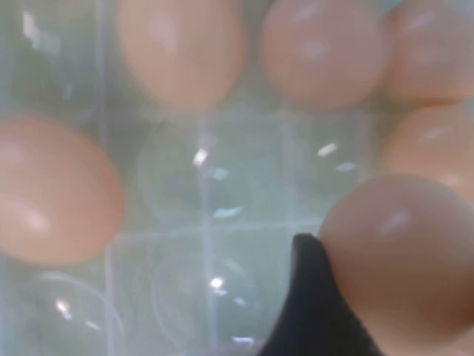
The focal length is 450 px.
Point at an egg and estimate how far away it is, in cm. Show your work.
Pixel: (63, 200)
Endpoints: (62, 124), (62, 264)
Apparent size = 264 - 124 = 140 px
True size ≈ 4.7 cm
Depth = focal length × true size / apparent size = 450 × 4.7 / 140 = 15.1 cm
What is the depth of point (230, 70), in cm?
17.3
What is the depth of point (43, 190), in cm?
14.0
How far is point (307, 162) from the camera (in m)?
0.210
